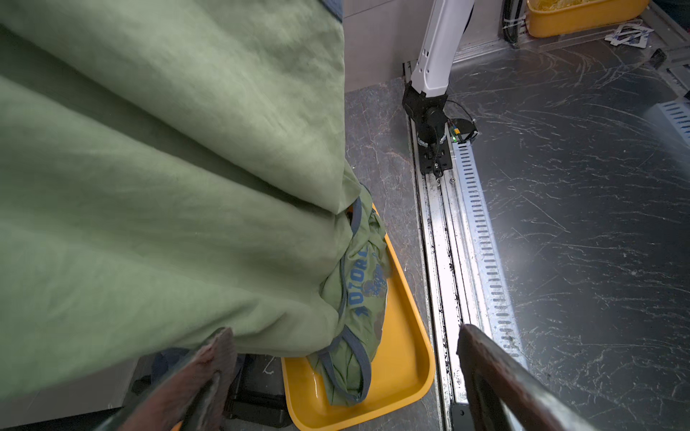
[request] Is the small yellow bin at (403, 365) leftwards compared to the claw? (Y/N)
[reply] N
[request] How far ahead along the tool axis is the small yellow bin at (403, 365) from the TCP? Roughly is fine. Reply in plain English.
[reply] Looking down the gripper's axis, the fingertips are behind the small yellow bin at (403, 365) by 19cm.
